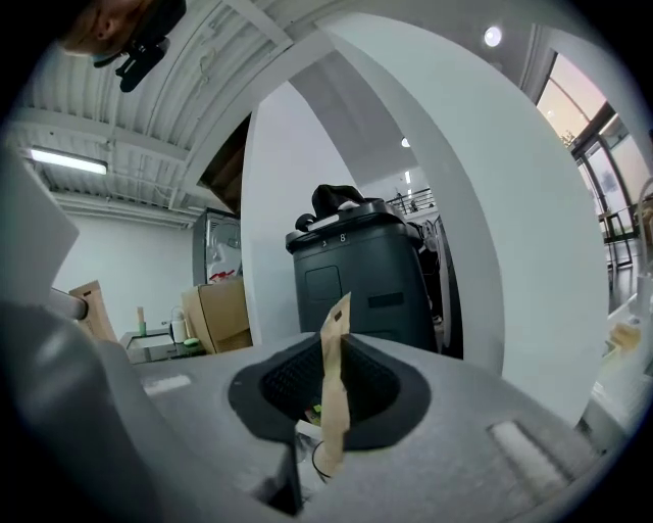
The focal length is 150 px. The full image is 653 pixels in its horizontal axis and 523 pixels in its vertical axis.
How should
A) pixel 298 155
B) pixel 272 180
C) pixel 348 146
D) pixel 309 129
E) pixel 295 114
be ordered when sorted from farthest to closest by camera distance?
pixel 348 146 → pixel 309 129 → pixel 295 114 → pixel 298 155 → pixel 272 180

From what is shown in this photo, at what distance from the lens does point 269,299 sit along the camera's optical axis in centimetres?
74.3

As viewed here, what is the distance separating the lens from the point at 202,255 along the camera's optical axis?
1235mm

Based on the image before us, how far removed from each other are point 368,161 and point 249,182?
19.007 feet

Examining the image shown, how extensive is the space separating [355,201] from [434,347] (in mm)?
712

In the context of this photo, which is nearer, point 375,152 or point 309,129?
point 309,129

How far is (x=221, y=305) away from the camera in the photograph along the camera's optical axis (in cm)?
62.3

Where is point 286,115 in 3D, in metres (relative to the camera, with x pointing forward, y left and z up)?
(1.282, 0.472, 1.516)

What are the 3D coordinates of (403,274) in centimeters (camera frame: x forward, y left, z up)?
(48.7, -24.6, -5.8)

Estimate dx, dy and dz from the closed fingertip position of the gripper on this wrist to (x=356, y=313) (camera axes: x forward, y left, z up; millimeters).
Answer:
(413, -100, -144)

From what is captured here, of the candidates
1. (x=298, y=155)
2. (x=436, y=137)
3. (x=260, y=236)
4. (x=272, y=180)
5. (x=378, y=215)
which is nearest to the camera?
(x=436, y=137)

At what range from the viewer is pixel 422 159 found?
1.021 ft

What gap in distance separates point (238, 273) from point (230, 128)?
4.822ft

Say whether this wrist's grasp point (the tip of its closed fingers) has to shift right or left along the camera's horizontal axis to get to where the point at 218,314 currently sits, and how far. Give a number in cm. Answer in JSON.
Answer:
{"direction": "left", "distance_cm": 50.8}

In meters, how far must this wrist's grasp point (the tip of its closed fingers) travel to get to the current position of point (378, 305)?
0.435

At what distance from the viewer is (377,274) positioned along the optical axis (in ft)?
1.663

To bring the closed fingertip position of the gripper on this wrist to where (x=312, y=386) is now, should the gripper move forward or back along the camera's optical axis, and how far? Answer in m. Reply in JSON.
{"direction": "back", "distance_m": 0.026}

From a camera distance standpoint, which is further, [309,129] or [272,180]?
[309,129]

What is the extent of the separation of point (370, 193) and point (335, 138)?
108.62 inches

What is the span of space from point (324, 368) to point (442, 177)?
33.5cm

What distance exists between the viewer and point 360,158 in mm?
5092

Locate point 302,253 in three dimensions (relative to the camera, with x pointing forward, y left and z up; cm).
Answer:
(66.0, 12.0, 1.4)

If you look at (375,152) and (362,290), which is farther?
(375,152)

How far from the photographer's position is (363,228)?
21.32 inches

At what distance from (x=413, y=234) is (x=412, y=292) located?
23.0cm

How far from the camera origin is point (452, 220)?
9.97 inches

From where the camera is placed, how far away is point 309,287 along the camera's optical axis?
2.053 feet
